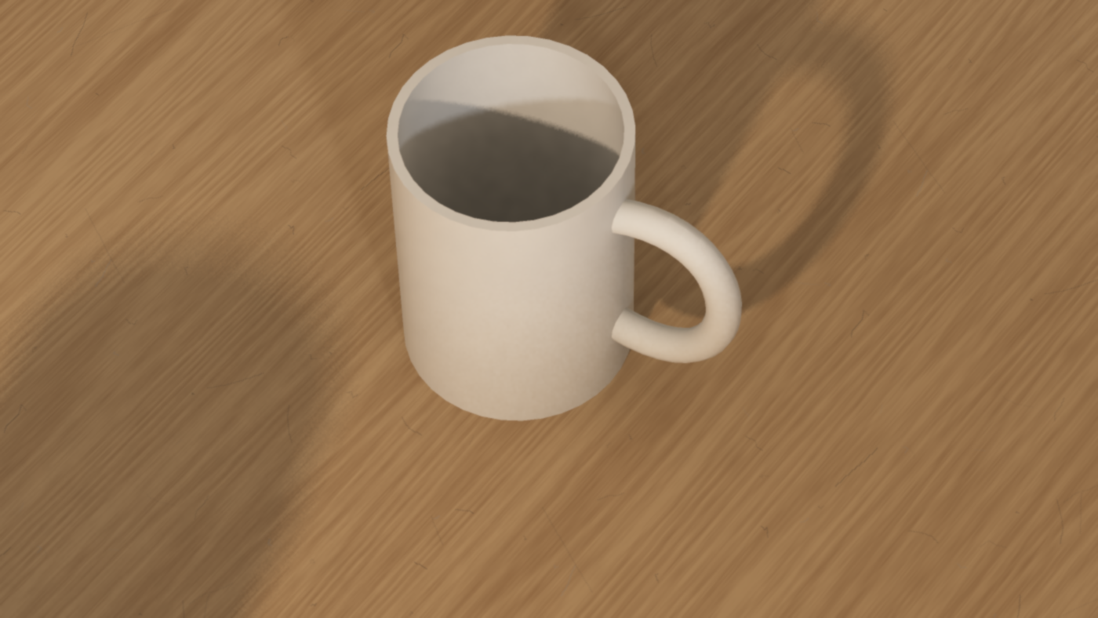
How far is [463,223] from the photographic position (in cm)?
88.8

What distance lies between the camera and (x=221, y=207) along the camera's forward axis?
3.303 feet

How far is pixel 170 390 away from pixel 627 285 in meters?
0.14

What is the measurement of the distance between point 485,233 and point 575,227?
0.080 feet

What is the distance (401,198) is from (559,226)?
46mm

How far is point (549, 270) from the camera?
904 millimetres

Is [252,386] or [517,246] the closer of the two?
[517,246]

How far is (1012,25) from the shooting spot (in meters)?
1.04

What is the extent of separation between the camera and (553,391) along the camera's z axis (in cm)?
95.2

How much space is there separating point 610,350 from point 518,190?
2.29 inches

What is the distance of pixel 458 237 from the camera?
89.4 cm

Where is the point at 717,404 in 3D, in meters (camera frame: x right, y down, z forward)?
(0.048, 0.027, 0.963)

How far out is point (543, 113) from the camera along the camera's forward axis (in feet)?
3.11

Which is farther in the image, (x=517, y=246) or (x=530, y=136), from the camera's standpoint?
(x=530, y=136)

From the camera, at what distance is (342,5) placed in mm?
1052

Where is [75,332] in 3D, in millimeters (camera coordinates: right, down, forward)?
(-139, 7, 981)
